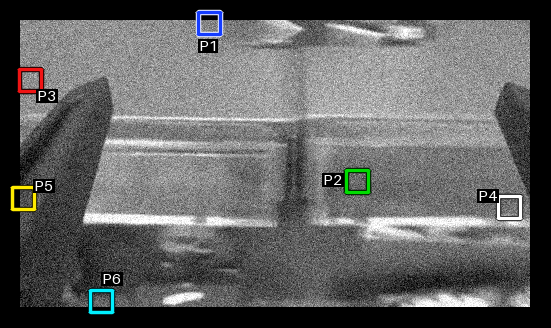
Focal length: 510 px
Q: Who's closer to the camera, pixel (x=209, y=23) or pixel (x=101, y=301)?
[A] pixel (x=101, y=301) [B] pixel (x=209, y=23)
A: B
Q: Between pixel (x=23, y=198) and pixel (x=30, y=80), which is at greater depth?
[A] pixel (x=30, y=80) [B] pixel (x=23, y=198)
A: A
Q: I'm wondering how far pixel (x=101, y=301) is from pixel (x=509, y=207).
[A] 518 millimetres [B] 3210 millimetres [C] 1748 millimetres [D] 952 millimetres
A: A
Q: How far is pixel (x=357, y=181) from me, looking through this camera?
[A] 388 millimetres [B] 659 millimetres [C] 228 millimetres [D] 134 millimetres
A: C
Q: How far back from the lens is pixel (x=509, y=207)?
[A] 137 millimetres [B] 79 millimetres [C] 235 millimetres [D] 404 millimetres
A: C
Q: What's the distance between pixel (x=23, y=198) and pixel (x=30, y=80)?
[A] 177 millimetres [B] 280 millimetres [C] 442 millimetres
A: A
